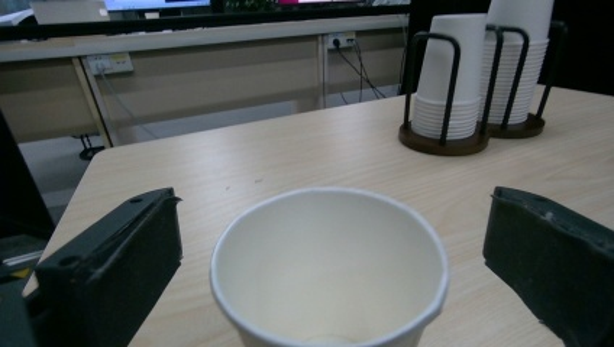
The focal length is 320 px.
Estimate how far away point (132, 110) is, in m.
1.500
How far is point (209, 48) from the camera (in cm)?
151.6
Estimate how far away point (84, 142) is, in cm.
205.0
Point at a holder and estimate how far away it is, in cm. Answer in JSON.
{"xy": [465, 146], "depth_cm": 35.5}
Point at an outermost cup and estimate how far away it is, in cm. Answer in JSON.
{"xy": [329, 262], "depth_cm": 13.9}
